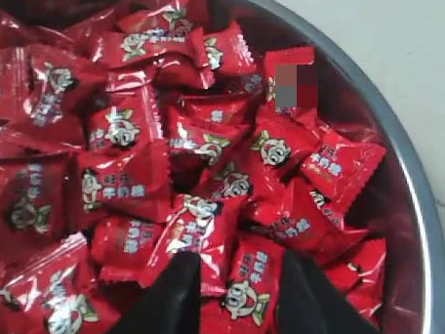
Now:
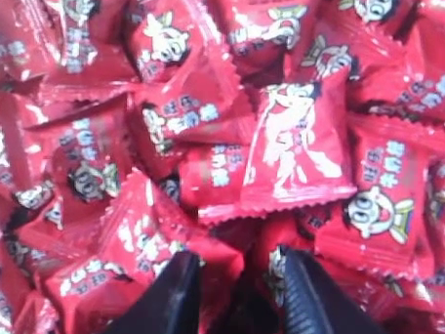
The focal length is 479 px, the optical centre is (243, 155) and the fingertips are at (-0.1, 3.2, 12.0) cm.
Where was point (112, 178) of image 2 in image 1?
[43, 216]
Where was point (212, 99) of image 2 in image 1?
[144, 182]
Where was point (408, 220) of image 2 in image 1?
[265, 308]
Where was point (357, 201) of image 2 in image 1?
[232, 290]
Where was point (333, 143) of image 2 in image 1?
[220, 251]
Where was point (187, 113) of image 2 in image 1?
[122, 187]
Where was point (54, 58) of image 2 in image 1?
[24, 110]
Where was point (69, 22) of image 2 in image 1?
[48, 89]
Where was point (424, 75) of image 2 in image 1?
[290, 214]
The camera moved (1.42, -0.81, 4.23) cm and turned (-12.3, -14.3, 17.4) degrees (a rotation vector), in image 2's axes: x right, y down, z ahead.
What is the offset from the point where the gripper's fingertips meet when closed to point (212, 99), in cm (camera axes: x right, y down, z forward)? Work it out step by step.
Match in image 1: (144, 182)
Lens distortion: small
With the camera's turn undone = (144, 182) rotated by (12.3, 14.3, -17.4) degrees = (260, 90)
Shift in x = 260 − 212 = 48 px
Pixels from centre = 260 − 243 = 17 px
Depth = (focal length × move right − pixels from centre × move ahead) ÷ shift = (479 × 1.42 − 17 × 4.23) ÷ 48 = (680.18 − 71.91) ÷ 48 = 608.27 ÷ 48 = 12.7 cm
Right of the camera = (x − centre x) × depth ÷ focal length = (212 − 243) × 12.7 ÷ 479 = -0.8 cm
Down from the camera = (y − centre y) × depth ÷ focal length = (99 − 155) × 12.7 ÷ 479 = -1.5 cm
Offset = (right, down, depth) − fingertips = (-0.8, -1.5, 12.7) − (-0.1, 3.2, 12.0) = (-0.7, -4.7, 0.7) cm
Between the fingers? no
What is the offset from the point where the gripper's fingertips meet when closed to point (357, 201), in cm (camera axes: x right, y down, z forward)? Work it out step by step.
Match in image 1: (232, 290)
Lens distortion: small
With the camera's turn undone = (232, 290) rotated by (12.3, 14.3, -17.4) degrees = (376, 166)
Shift in y = 166 − 201 = -35 px
Pixels from centre = 166 − 155 = 11 px
Depth = (focal length × move down − pixels from centre × move ahead) ÷ shift = (479 × (-0.81) − 11 × 4.23) ÷ (-35) = (-387.99 − 46.53) ÷ (-35) = -434.52 ÷ (-35) = 12.4 cm
Right of the camera = (x − centre x) × depth ÷ focal length = (357 − 243) × 12.4 ÷ 479 = 3.0 cm
Down from the camera = (y − centre y) × depth ÷ focal length = (201 − 155) × 12.4 ÷ 479 = 1.2 cm
Offset = (right, down, depth) − fingertips = (3.0, 1.2, 12.4) − (-0.1, 3.2, 12.0) = (3.1, -2.0, 0.4) cm
Between the fingers? no
